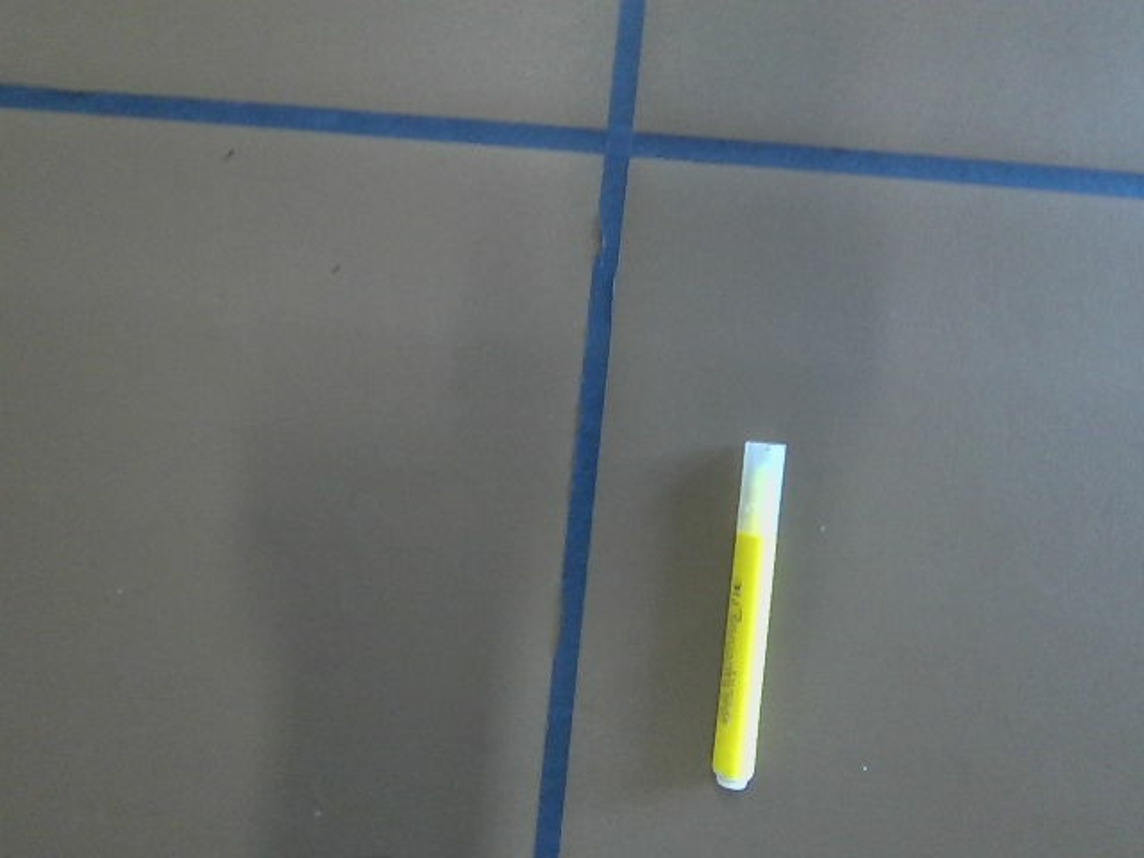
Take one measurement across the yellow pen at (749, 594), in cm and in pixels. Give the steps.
Actual size ≈ 13.4 cm
Endpoints: (730, 791), (765, 442)
Size in the image = √((765 - 730)² + (791 - 442)²) = 351 px
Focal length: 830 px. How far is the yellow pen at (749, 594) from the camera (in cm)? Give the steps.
Distance = focal length × actual size / size in the image = 830 × 13.4 / 351 = 31.7 cm
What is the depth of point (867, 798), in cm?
32.4
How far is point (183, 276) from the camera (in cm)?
33.9
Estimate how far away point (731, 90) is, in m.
0.331
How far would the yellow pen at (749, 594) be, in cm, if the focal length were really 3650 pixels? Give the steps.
Distance = focal length × actual size / size in the image = 3650 × 13.4 / 351 = 139.3 cm
